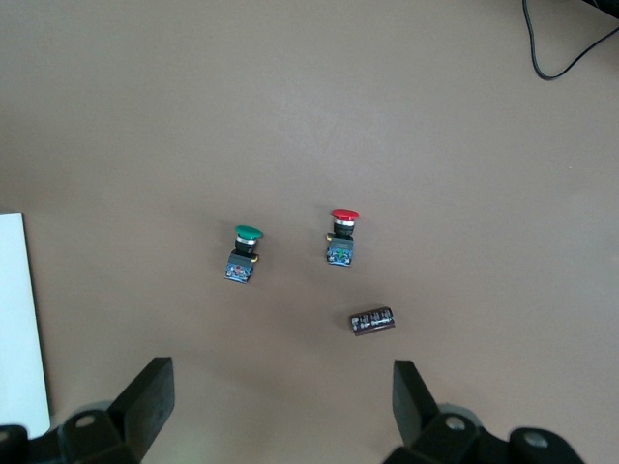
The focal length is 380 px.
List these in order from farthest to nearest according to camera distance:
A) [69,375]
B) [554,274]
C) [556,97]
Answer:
[69,375]
[554,274]
[556,97]

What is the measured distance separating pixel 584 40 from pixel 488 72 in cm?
13.4

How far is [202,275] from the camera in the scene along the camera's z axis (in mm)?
567

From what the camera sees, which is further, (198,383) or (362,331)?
(198,383)

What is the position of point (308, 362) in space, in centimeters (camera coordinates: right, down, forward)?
(-0.6, 20.3, 58.4)

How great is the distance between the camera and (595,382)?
0.580 meters

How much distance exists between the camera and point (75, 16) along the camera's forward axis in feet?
1.692

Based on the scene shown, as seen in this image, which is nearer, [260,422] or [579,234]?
[579,234]

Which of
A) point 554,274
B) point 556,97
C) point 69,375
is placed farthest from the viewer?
point 69,375

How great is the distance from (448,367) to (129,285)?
510mm

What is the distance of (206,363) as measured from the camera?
58.7 centimetres

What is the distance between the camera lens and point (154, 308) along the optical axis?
0.576 meters

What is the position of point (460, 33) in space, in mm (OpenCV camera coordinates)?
(205, -276, 510)

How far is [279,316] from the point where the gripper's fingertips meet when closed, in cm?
41.8

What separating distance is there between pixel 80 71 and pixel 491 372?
0.759 m

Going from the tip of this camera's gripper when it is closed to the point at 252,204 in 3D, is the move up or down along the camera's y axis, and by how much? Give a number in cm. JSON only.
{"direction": "up", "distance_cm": 10.2}

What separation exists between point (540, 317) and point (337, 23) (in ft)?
1.724

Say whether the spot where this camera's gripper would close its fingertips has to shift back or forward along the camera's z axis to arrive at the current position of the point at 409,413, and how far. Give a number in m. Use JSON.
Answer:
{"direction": "back", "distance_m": 0.041}

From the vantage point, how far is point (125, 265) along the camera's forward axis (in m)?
0.566

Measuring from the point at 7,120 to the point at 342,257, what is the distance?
1.720 ft

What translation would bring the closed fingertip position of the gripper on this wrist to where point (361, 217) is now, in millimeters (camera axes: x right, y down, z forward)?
(83, -84, 386)

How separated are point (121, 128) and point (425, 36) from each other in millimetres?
448

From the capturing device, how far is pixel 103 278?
0.570 m

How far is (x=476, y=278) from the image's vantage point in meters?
0.560

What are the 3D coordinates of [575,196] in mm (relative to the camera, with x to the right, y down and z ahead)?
(384, -54, 540)

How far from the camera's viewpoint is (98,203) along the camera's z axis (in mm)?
553

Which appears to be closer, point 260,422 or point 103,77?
point 103,77
